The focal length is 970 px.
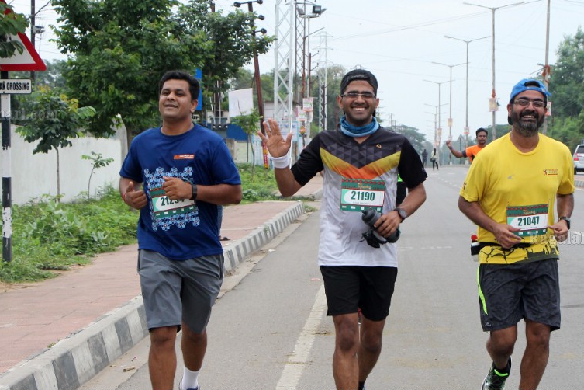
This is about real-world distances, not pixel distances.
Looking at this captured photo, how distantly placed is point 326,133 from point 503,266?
3.91 ft

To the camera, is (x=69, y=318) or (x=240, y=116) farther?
(x=240, y=116)

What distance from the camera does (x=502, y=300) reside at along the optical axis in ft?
16.9

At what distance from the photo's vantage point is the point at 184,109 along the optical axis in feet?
17.5

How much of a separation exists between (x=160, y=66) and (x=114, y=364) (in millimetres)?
13704

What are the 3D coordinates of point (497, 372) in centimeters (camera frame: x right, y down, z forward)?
(114, 98, 532)

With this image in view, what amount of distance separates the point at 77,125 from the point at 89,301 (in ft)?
30.3

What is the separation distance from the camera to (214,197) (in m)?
5.27

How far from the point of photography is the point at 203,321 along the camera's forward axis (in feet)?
17.9

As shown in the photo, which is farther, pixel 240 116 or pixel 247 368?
pixel 240 116

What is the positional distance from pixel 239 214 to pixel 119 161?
9.70 meters

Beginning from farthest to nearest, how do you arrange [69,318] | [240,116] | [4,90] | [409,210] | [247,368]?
[240,116]
[4,90]
[69,318]
[247,368]
[409,210]

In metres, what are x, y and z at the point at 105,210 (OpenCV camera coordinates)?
(-3.71, 0.30, 19.51)

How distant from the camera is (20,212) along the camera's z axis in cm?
1909

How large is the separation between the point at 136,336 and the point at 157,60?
12.7 meters

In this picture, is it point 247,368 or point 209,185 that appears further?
point 247,368

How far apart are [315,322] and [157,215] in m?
3.66

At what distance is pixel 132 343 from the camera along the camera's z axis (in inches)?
321

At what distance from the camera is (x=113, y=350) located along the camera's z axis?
761 centimetres

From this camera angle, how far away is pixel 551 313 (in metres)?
5.11

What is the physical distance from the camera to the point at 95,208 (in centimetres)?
2011

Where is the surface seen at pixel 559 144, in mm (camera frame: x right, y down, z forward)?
(1464, -279, 5263)

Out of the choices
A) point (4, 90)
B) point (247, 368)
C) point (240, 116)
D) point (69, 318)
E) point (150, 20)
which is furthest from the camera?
point (240, 116)
